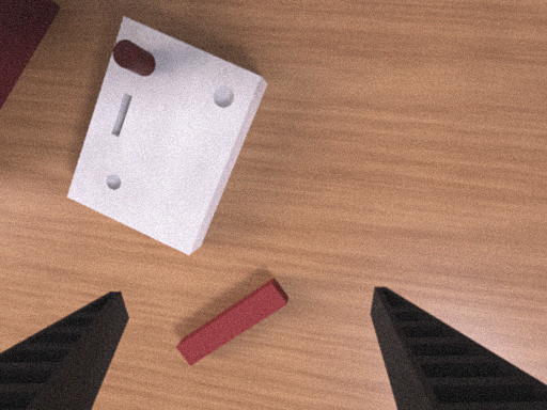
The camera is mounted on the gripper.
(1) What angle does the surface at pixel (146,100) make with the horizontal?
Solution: About 0°.
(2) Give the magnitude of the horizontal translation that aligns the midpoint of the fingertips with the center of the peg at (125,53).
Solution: About 12.5 cm.
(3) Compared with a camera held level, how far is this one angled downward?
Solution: About 79°.
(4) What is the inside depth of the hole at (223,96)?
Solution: About 0.4 cm.
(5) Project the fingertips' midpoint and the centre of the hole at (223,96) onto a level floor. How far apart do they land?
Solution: About 8.4 cm.
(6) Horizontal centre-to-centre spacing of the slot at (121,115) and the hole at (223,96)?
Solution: About 6.3 cm.
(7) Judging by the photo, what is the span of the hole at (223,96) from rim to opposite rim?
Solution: About 1.2 cm.
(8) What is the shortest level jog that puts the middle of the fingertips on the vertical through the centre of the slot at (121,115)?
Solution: About 11.7 cm.
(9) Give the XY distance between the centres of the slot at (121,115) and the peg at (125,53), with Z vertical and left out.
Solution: About 3.3 cm.
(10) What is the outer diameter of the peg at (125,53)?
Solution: About 1.4 cm.
